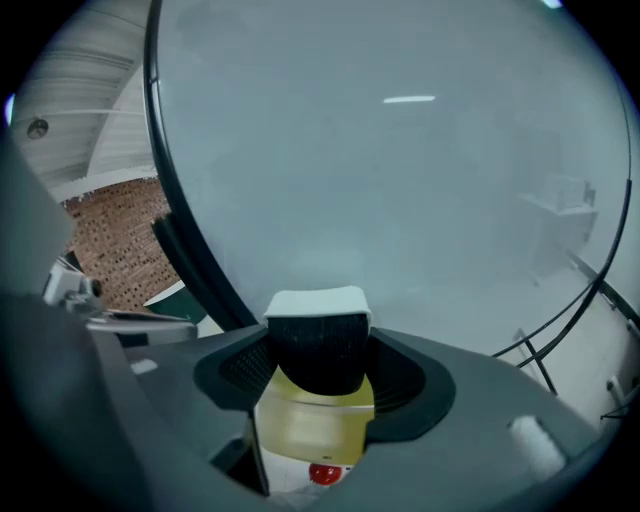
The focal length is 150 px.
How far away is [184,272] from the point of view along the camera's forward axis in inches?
3.69

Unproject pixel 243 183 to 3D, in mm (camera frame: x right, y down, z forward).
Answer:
(-40, -36, 69)

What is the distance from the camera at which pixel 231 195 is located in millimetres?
72

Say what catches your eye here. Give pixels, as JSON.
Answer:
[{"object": "eraser", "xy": [316, 405]}]

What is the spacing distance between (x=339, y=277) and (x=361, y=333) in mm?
41

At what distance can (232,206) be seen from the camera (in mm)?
75

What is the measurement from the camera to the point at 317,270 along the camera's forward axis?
0.091 metres

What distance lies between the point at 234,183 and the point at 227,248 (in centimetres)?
4.2

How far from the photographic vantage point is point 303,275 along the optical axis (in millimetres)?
100

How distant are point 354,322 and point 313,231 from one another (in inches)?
2.01

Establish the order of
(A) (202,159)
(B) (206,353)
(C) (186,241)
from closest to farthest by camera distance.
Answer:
(B) (206,353)
(A) (202,159)
(C) (186,241)

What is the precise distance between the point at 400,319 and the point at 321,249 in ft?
0.318

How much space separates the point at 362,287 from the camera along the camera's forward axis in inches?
4.12

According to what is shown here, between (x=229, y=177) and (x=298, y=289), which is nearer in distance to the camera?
(x=229, y=177)

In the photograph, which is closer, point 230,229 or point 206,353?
point 206,353

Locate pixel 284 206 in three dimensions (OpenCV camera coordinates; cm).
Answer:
(-1.8, -2.4, 7.4)

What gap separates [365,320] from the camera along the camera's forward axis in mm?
70

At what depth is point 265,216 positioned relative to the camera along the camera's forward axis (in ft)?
0.252
